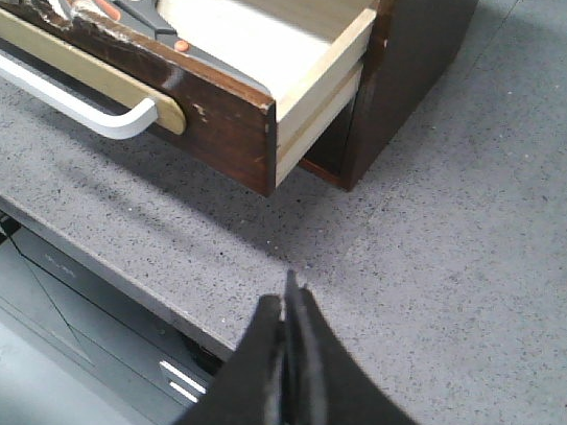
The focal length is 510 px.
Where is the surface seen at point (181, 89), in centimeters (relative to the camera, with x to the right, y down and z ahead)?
(-5.6, -6.7, 27.8)

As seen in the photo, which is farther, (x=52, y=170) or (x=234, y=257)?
(x=52, y=170)

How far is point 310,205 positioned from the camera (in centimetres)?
45.2

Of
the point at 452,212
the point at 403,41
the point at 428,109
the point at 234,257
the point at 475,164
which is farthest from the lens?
the point at 428,109

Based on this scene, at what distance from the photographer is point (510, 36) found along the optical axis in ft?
2.034

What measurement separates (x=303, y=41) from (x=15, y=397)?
1142 millimetres

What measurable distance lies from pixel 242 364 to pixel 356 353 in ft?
1.013

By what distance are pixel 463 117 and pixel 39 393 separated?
43.60 inches

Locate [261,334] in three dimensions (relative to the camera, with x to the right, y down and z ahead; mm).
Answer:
(-4, 22, 93)

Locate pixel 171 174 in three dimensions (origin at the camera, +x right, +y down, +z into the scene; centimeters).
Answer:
(-10.1, -3.4, 46.3)

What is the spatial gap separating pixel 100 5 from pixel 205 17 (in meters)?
0.079

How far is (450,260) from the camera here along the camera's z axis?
42.8 centimetres

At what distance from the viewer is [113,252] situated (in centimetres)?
41.5

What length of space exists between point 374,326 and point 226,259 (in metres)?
0.127

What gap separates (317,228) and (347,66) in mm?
156

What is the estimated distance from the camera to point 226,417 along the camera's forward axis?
0.070 m

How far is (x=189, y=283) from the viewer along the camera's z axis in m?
0.402

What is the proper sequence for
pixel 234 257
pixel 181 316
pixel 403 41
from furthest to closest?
pixel 234 257 → pixel 181 316 → pixel 403 41

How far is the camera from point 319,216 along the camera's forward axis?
1.460 ft

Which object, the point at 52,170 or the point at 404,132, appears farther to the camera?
the point at 404,132

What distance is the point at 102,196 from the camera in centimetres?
44.5

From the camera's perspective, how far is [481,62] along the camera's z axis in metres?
0.586

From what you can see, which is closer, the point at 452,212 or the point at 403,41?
the point at 403,41
